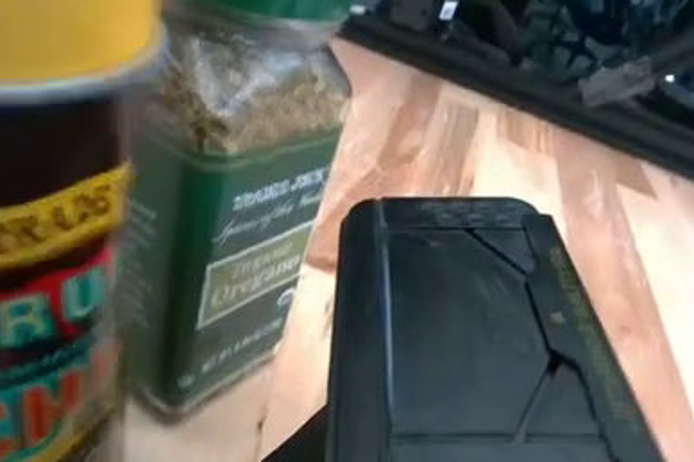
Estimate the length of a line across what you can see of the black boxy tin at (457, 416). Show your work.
True size ≈ 3.6 cm
Opposite edges: (330, 416), (641, 416)
Size in pixels = 641 - 330 = 311 px
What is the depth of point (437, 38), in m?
0.466
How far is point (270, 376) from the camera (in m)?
0.175
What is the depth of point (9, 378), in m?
0.066
